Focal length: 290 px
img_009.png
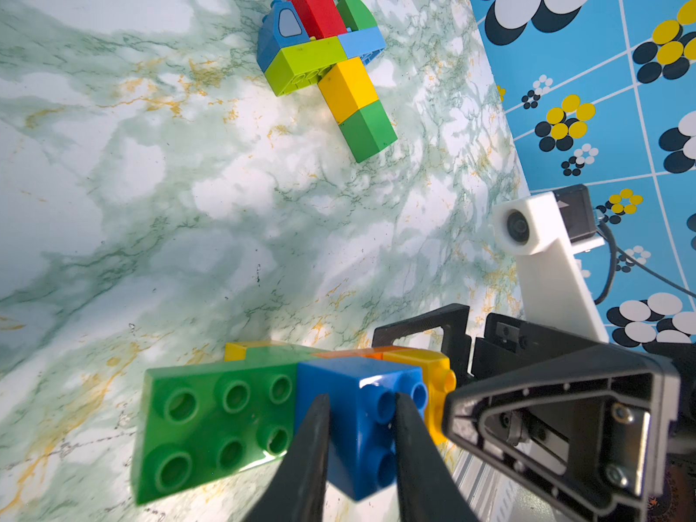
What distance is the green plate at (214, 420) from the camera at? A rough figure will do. Roughly 0.10 meters from the viewpoint.
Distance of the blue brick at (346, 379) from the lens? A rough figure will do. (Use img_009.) Roughly 0.09 meters.
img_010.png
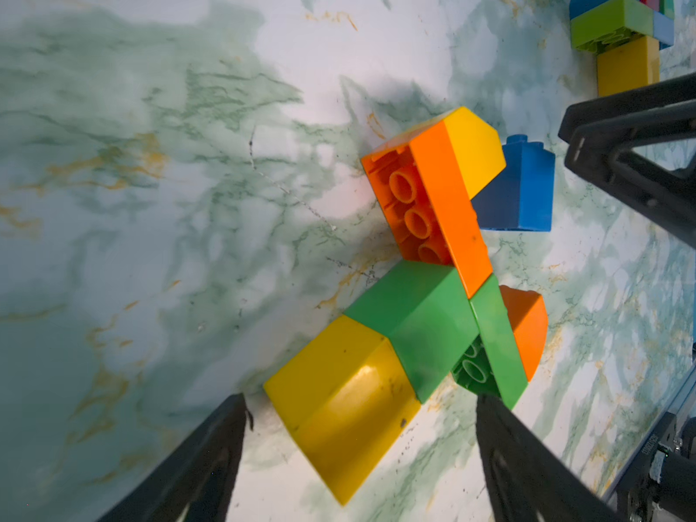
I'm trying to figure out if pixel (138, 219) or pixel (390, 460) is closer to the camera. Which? Looks like pixel (138, 219).
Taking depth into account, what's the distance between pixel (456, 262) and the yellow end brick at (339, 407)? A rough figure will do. Around 0.07 meters, point to point.
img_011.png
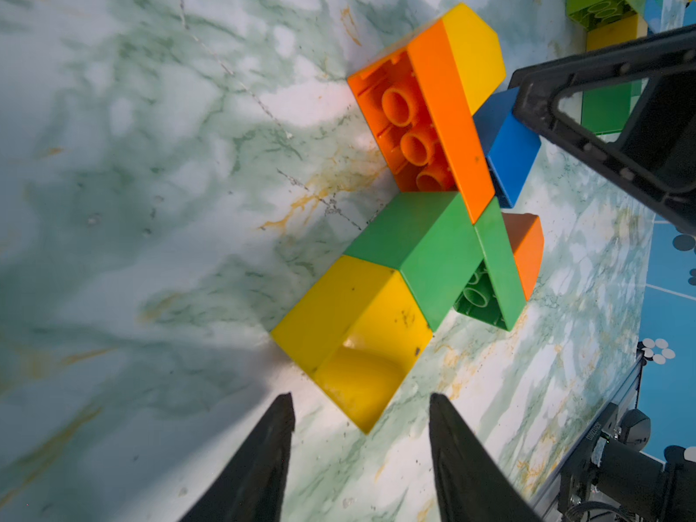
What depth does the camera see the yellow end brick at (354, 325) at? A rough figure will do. About 0.09 meters.
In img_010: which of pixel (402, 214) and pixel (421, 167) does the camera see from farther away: Pixel (402, 214), it's more distant.
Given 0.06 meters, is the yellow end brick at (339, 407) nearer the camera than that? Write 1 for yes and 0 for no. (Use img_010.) 0
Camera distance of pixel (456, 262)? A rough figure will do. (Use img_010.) Roughly 0.12 meters from the viewpoint.
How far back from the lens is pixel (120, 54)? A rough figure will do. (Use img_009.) I'd say 0.17 meters.
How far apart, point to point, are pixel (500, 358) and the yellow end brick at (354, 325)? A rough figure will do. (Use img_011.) About 0.17 meters, straight-line.
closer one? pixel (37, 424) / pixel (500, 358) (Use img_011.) Pixel (37, 424), it seems.
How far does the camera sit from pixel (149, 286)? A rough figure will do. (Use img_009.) I'd estimate 0.17 meters.
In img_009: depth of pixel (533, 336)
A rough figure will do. Depth: 0.17 meters.
